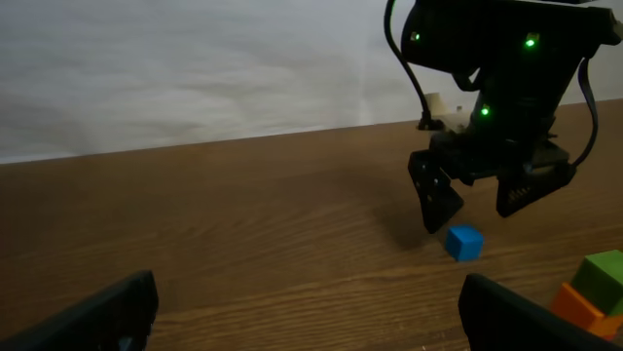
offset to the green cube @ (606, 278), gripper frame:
19.2 centimetres to the right, 7.6 centimetres down and 9.5 centimetres forward
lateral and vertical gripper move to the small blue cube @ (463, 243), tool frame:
15.2 centimetres to the right and 13.3 centimetres down
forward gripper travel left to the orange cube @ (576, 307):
10.0 centimetres
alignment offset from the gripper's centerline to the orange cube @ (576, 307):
18.9 centimetres to the right and 10.9 centimetres down
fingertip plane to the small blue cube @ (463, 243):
20.0 centimetres
